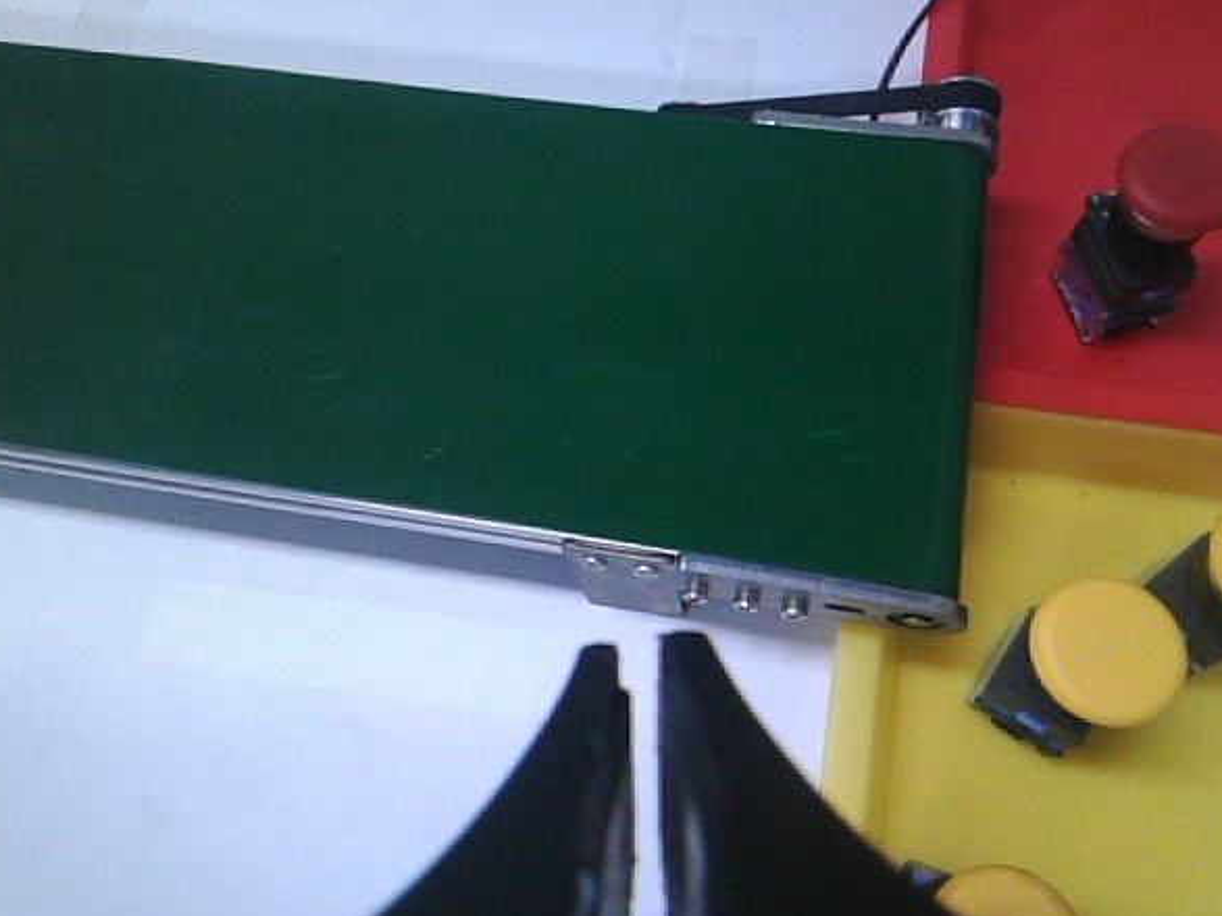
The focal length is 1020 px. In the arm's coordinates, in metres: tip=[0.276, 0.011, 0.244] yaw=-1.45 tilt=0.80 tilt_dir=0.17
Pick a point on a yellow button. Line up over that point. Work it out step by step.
Yellow button: pixel (1106, 640)
Where the gripper would land: (699, 851)
Error right in the image ≈ 0.108 m
Error up in the image ≈ 0.044 m
Image right, in the arm's axes = (cos(yaw), sin(yaw)) = (cos(-1.45), sin(-1.45)) = (0.121, -0.993)
Image up, in the arm's axes = (-sin(yaw), cos(yaw)) = (0.993, 0.121)
Move = error right × image right + error up × image up = 0.108 × (0.121, -0.993) + 0.044 × (0.993, 0.121) = (0.057, -0.102) m
New position = tip + move = (0.276, 0.011) + (0.057, -0.102) = (0.333, -0.091) m
Distance to move = √(0.057² + (-0.102)²) = 0.117 m
Lined up already (within 0.02 m)? 0.117 ≥ 0.02, so no
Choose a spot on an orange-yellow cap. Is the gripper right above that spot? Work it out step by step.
Orange-yellow cap: pixel (1004, 900)
Where the gripper would land: (699, 851)
Error right in the image ≈ 0.072 m
Error up in the image ≈ -0.017 m
Image right, in the arm's axes = (cos(yaw), sin(yaw)) = (cos(-1.45), sin(-1.45)) = (0.121, -0.993)
Image up, in the arm's axes = (-sin(yaw), cos(yaw)) = (0.993, 0.121)
Move = error right × image right + error up × image up = 0.072 × (0.121, -0.993) + (-0.017) × (0.993, 0.121) = (-0.008, -0.074) m
New position = tip + move = (0.276, 0.011) + (-0.008, -0.074) = (0.268, -0.063) m
Distance to move = √((-0.008)² + (-0.074)²) = 0.074 m
Lined up (within 0.02 m)? 0.074 ≥ 0.02, so no
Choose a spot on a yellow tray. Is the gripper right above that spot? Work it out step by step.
Yellow tray: pixel (1166, 825)
Where the gripper would land: (699, 851)
Error right in the image ≈ 0.143 m
Error up in the image ≈ 0.005 m
Image right, in the arm's axes = (cos(yaw), sin(yaw)) = (cos(-1.45), sin(-1.45)) = (0.121, -0.993)
Image up, in the arm's axes = (-sin(yaw), cos(yaw)) = (0.993, 0.121)
Move = error right × image right + error up × image up = 0.143 × (0.121, -0.993) + 0.005 × (0.993, 0.121) = (0.022, -0.141) m
New position = tip + move = (0.276, 0.011) + (0.022, -0.141) = (0.298, -0.130) m
Distance to move = √(0.022² + (-0.141)²) = 0.143 m
Lined up (within 0.02 m)? 0.143 ≥ 0.02, so no
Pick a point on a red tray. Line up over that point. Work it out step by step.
Red tray: pixel (1102, 51)
Where the gripper would land: (699, 851)
Error right in the image ≈ 0.179 m
Error up in the image ≈ 0.305 m
Image right, in the arm's axes = (cos(yaw), sin(yaw)) = (cos(-1.45), sin(-1.45)) = (0.121, -0.993)
Image up, in the arm's axes = (-sin(yaw), cos(yaw)) = (0.993, 0.121)
Move = error right × image right + error up × image up = 0.179 × (0.121, -0.993) + 0.305 × (0.993, 0.121) = (0.325, -0.141) m
New position = tip + move = (0.276, 0.011) + (0.325, -0.141) = (0.601, -0.130) m
Distance to move = √(0.325² + (-0.141)²) = 0.354 m
Lined up already (within 0.02 m)? 0.354 ≥ 0.02, so no
